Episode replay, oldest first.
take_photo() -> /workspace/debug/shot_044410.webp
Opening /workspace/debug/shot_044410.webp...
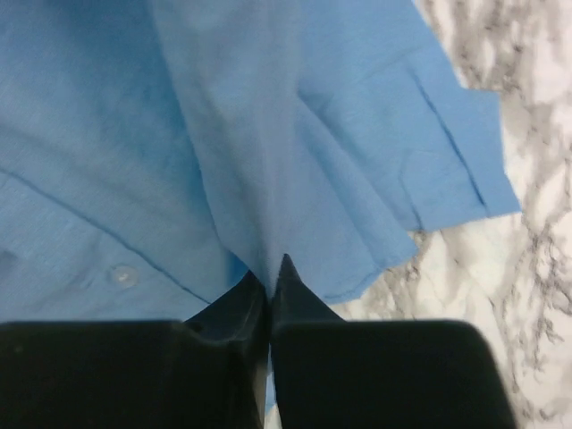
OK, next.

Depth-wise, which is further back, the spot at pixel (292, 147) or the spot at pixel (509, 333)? spot at pixel (509, 333)
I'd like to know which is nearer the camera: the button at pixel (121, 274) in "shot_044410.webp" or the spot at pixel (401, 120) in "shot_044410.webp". button at pixel (121, 274) in "shot_044410.webp"
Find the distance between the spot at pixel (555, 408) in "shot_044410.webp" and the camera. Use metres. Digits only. 0.319
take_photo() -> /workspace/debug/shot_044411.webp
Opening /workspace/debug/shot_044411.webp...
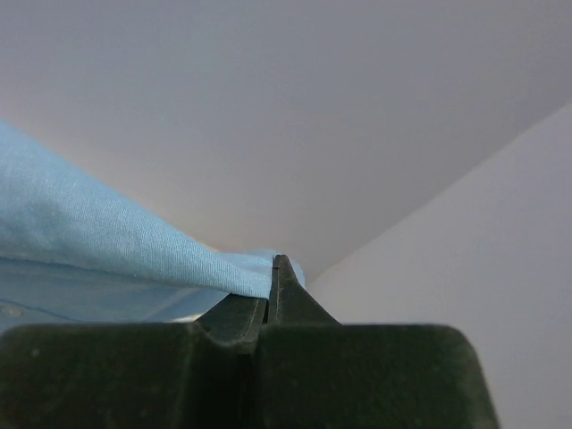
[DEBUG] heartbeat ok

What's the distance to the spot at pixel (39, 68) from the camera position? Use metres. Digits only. 0.464
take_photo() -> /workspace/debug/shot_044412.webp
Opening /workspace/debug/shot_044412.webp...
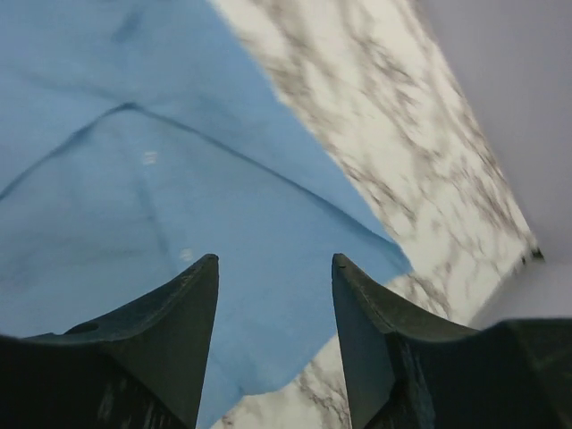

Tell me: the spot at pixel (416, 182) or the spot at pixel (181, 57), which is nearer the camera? spot at pixel (181, 57)
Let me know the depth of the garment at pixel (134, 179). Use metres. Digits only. 0.310
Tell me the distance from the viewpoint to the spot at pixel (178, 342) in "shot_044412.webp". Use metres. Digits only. 0.094
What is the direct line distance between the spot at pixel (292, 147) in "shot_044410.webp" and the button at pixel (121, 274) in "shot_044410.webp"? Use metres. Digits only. 0.118
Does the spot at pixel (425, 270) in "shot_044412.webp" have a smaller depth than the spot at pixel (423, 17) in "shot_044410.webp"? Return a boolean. False
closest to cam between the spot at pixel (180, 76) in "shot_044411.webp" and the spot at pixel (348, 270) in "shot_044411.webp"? spot at pixel (180, 76) in "shot_044411.webp"
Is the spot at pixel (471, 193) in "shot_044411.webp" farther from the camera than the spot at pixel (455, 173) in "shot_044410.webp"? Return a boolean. True
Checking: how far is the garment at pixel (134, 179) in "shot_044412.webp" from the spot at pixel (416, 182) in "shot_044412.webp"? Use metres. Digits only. 0.334
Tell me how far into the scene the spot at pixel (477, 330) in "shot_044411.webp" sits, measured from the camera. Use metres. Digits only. 0.369
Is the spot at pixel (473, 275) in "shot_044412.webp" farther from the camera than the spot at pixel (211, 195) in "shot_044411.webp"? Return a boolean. False
